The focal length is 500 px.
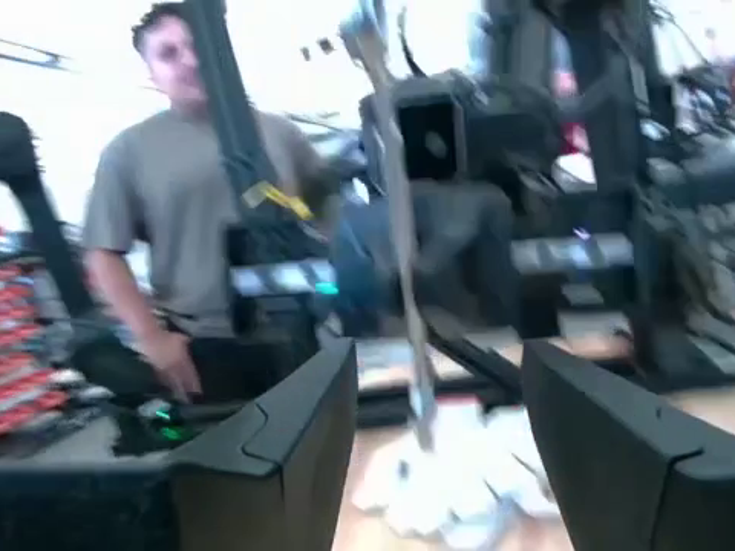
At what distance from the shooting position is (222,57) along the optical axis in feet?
1.618

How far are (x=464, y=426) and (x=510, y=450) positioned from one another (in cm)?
6.4

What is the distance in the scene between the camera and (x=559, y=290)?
0.705 ft

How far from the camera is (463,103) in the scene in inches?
9.01

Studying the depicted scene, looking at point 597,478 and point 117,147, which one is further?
point 117,147

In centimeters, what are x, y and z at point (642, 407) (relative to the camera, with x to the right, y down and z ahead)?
(4.1, 2.0, 7.2)

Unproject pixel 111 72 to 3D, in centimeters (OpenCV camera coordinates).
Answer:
(-142.9, -113.3, 288.8)

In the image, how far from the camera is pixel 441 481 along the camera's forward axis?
39.2 cm

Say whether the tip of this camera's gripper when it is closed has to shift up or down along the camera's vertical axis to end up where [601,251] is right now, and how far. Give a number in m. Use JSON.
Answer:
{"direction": "up", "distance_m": 0.030}

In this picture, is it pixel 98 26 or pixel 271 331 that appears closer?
pixel 271 331

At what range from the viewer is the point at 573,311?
21.5cm

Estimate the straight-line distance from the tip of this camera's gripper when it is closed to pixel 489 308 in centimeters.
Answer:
9.6

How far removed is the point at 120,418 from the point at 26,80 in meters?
2.894

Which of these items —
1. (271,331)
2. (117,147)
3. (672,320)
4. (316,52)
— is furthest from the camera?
(316,52)

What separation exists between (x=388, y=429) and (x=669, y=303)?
295 mm

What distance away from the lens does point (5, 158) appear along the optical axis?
617 mm

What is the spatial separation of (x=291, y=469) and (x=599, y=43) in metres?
0.441

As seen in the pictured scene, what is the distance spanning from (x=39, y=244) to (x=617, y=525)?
27.47 inches

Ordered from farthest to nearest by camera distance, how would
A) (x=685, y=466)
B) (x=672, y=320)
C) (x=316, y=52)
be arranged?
(x=316, y=52)
(x=672, y=320)
(x=685, y=466)

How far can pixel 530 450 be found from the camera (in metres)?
0.394

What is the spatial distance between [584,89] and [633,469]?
423 mm

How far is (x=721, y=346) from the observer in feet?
1.471

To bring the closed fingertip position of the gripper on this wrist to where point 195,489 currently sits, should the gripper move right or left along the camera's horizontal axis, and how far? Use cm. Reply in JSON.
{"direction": "left", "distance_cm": 3.0}

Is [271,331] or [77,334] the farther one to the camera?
[77,334]

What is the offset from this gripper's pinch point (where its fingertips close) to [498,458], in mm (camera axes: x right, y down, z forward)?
(88, 126, 286)

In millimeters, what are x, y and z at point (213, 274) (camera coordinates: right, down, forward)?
(-279, -1, 936)

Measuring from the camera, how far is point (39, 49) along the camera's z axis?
9.138 ft
